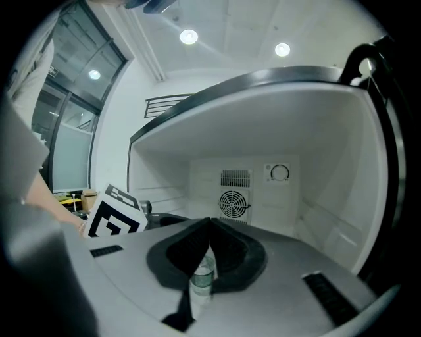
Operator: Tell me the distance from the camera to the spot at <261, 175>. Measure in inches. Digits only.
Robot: 9.6
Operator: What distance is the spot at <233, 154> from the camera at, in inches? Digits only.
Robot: 9.9
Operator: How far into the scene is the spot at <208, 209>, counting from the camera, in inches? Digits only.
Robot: 12.7
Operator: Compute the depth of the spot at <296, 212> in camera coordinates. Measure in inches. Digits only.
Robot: 7.4
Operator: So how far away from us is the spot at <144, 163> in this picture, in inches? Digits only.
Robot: 8.8
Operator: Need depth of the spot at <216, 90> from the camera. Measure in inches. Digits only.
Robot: 3.2
